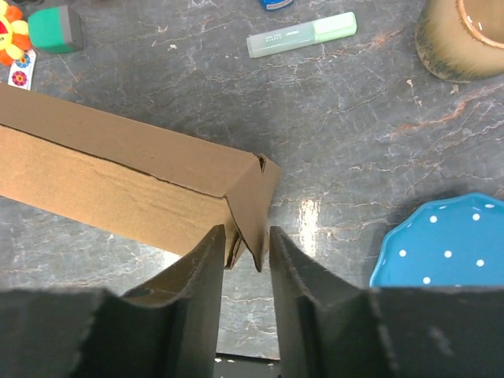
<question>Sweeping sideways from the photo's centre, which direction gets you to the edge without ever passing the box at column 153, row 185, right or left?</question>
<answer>right</answer>
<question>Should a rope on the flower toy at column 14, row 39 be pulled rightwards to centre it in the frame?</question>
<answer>yes</answer>
